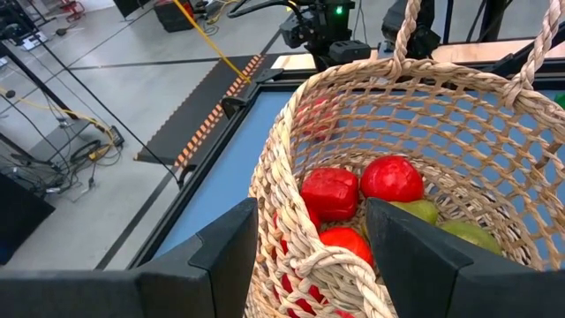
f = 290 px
how about the green fruit at pixel (470, 232), up or down from the gripper's centerline in the gripper cam? Down.
Are my finger tips less than 15 cm off from the pepper at pixel (330, 185)? Nope.
What's the distance to the green fruit at pixel (470, 232) from the camera position? Approx. 29.5 cm.
